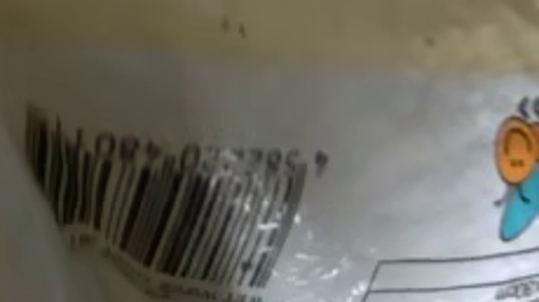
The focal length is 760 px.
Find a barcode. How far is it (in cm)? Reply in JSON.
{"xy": [190, 207], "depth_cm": 8.5}
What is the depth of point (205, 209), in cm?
8.5
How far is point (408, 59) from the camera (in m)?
0.086
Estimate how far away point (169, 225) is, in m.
0.086
